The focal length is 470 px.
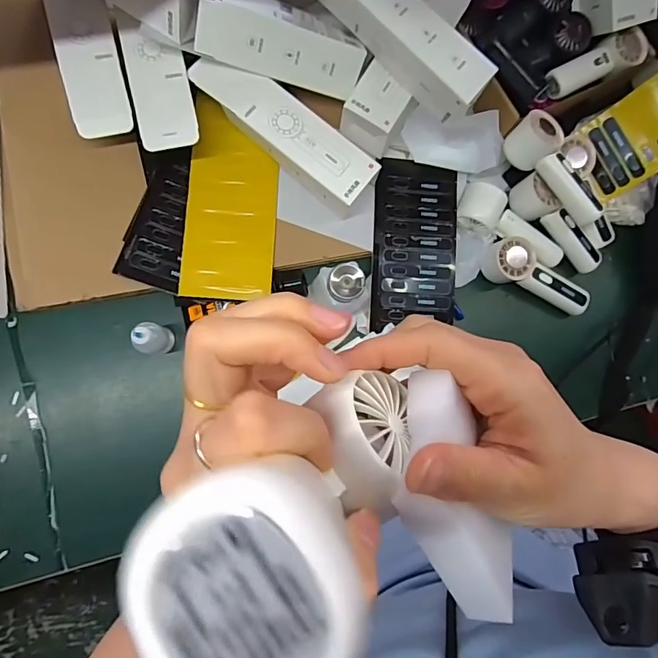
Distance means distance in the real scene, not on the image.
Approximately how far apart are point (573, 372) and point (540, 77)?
0.40m

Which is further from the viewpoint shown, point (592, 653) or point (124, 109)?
point (124, 109)

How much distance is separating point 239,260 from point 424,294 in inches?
9.47

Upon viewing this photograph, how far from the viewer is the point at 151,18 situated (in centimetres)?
51.1

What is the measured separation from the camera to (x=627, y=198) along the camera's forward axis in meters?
0.63

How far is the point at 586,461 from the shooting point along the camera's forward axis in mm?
180

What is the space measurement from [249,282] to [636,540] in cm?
46.9

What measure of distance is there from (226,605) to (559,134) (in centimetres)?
66.6

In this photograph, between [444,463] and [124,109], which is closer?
[444,463]

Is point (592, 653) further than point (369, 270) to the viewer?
No

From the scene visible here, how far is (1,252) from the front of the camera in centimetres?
57.1

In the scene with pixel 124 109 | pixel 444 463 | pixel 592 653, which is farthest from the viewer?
pixel 124 109

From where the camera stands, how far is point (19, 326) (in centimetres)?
58.6

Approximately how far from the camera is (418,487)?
0.15 metres

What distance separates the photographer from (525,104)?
596 mm

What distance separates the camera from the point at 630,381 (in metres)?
0.64

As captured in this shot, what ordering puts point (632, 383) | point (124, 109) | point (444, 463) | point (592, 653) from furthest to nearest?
point (632, 383), point (124, 109), point (592, 653), point (444, 463)

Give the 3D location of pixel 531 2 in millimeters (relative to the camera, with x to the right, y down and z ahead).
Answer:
(270, -435, 603)

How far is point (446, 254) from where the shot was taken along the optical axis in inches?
23.87

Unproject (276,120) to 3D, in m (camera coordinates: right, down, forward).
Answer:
(-0.059, -0.243, 0.547)

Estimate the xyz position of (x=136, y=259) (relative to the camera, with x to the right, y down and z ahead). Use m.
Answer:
(-0.227, -0.084, 0.571)

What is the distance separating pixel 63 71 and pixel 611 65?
0.68 meters

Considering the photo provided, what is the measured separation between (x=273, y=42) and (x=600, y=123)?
1.457 feet
